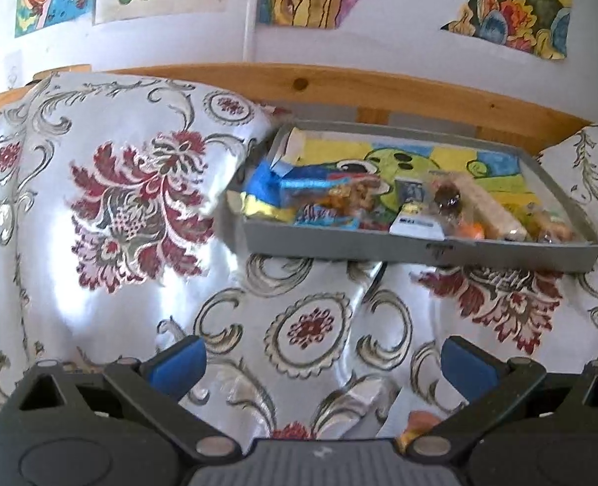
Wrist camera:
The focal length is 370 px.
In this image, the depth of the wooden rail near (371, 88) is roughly 48.5 centimeters.
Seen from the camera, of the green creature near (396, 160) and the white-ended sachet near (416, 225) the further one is the green creature.
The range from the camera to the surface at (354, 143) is 49.7 centimeters.
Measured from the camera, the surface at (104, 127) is 34.2 centimeters away.
